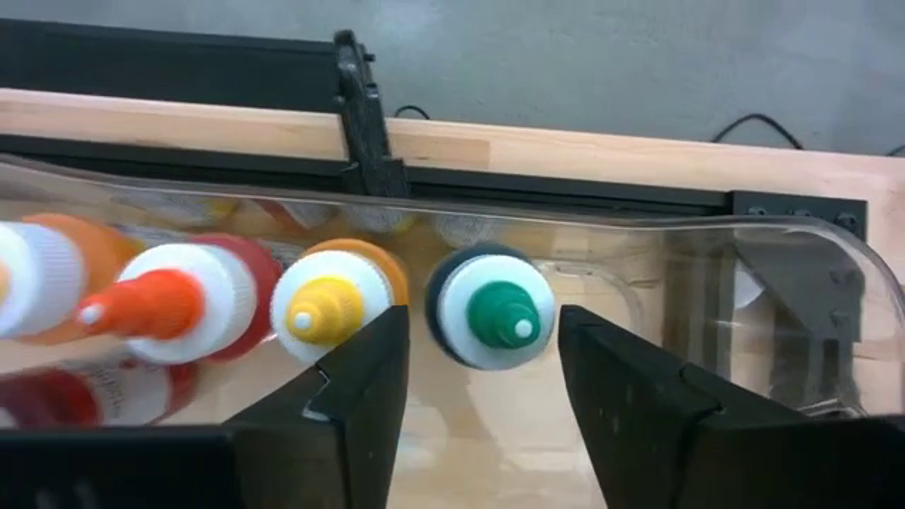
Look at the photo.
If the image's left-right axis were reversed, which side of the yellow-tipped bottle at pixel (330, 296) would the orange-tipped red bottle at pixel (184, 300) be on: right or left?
right
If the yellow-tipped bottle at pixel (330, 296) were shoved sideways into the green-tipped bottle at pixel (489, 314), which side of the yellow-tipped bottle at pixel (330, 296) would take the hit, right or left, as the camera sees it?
right
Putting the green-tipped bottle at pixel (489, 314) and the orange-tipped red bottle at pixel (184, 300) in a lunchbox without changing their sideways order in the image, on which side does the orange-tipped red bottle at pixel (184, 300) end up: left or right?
left
